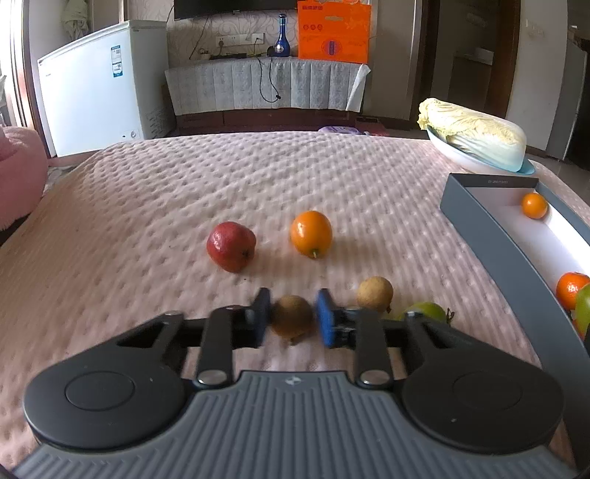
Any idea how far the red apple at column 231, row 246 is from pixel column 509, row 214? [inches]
12.0
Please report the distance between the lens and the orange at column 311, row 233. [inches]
7.7
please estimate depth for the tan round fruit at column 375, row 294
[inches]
6.2
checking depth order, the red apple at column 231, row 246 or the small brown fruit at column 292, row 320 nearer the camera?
small brown fruit
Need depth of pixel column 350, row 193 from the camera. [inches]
11.0
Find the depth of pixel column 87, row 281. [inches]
6.8
